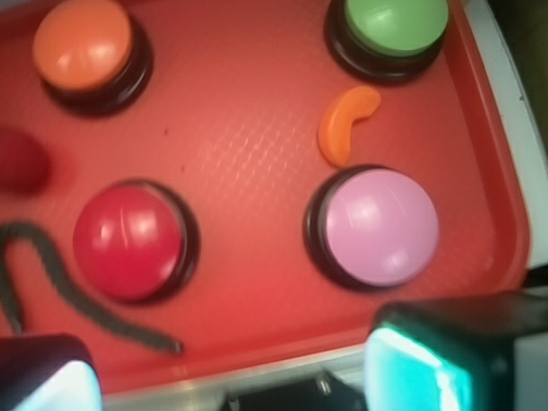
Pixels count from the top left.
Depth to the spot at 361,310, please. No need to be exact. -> 10 inches
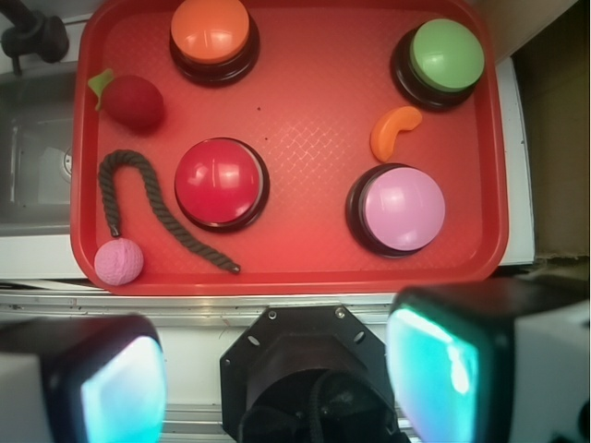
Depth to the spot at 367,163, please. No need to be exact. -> 11 inches
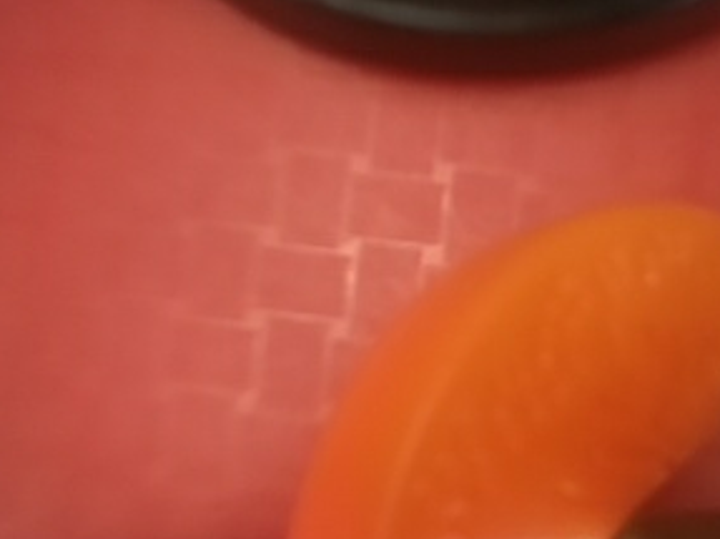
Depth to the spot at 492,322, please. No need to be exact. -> 3 inches
